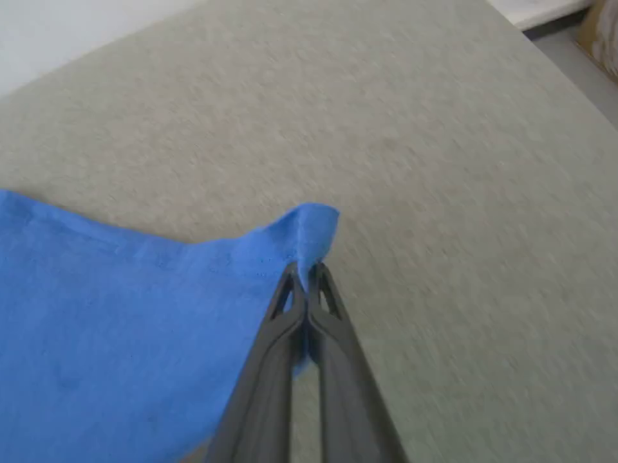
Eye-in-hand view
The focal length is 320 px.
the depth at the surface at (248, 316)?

approximately 152 mm

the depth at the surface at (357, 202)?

approximately 178 mm

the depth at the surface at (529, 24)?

approximately 581 mm

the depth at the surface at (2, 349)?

approximately 165 mm

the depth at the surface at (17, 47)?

approximately 358 mm

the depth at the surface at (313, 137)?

approximately 197 mm

